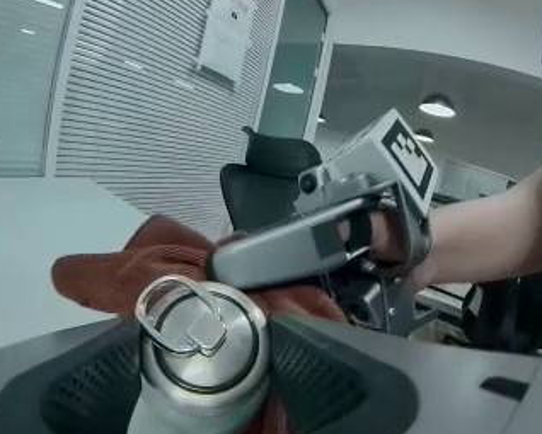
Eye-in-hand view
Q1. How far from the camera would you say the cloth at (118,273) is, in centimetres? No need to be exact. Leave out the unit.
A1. 12

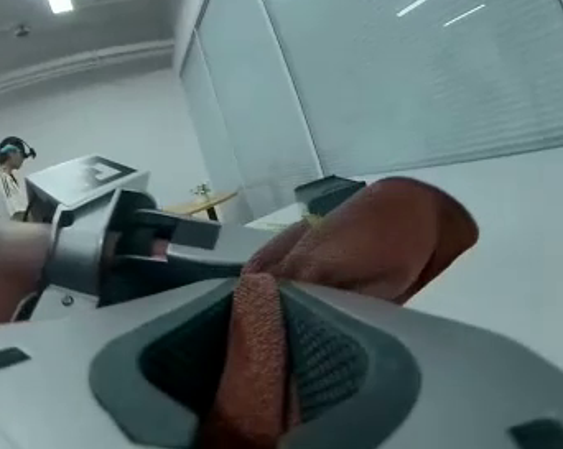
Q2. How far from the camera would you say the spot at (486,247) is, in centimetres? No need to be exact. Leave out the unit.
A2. 29

